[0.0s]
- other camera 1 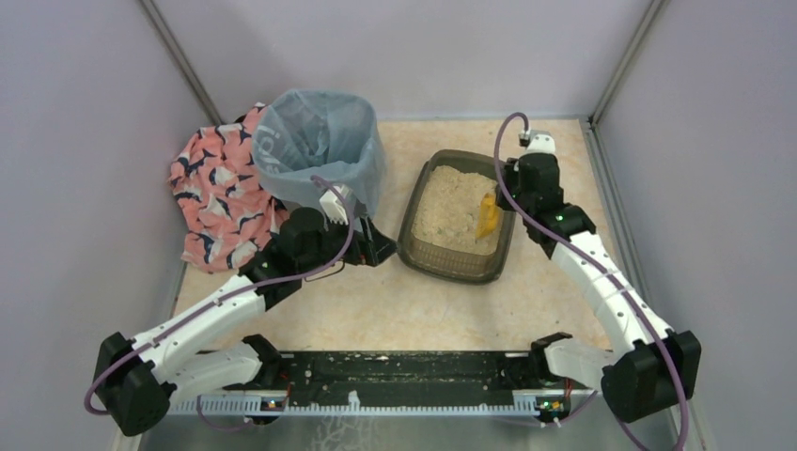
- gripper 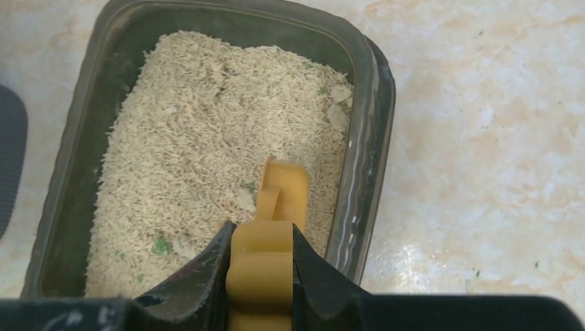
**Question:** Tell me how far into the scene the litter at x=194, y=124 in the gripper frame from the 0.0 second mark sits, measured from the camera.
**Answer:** I'd estimate 13.8 in.

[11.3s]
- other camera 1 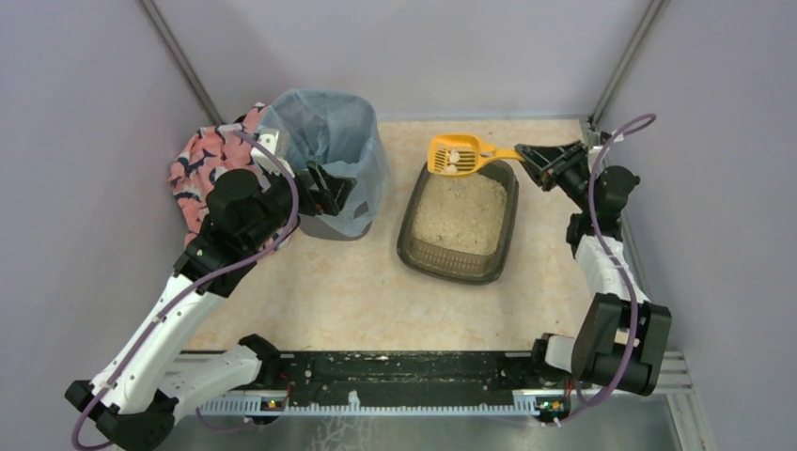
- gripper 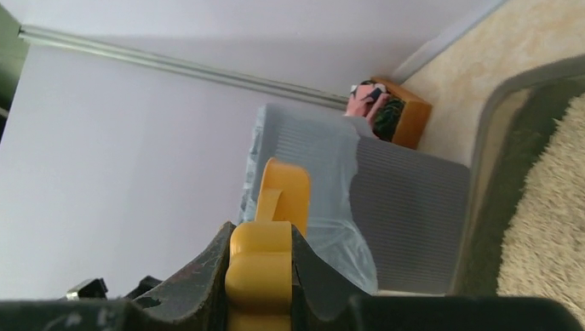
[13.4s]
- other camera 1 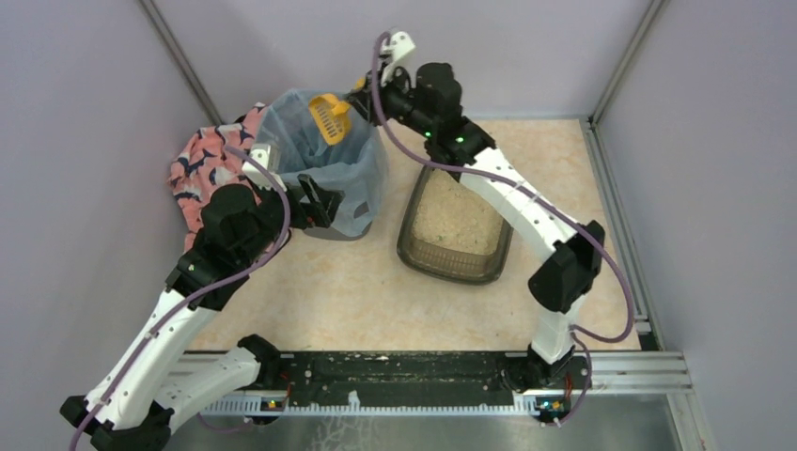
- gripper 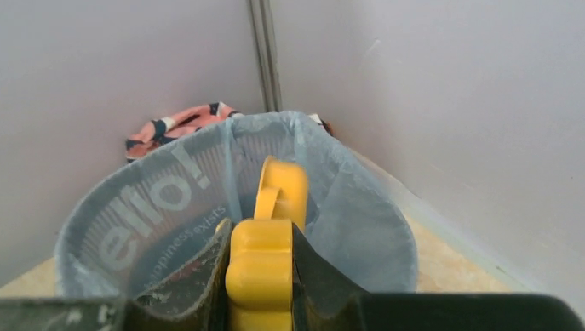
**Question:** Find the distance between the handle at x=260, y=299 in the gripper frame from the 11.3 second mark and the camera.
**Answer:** 3.8 in.

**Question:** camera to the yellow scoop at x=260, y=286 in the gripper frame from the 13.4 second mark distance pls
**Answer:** Close to 4.2 in.

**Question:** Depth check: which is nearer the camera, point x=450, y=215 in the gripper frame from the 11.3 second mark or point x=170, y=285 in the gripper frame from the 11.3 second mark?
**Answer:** It looks like point x=170, y=285 in the gripper frame from the 11.3 second mark is nearer.

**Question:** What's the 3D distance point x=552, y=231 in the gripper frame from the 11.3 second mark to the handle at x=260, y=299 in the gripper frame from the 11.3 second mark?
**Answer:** Around 13.5 in.

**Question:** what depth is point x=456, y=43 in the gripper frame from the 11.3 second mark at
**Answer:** Close to 25.3 in.

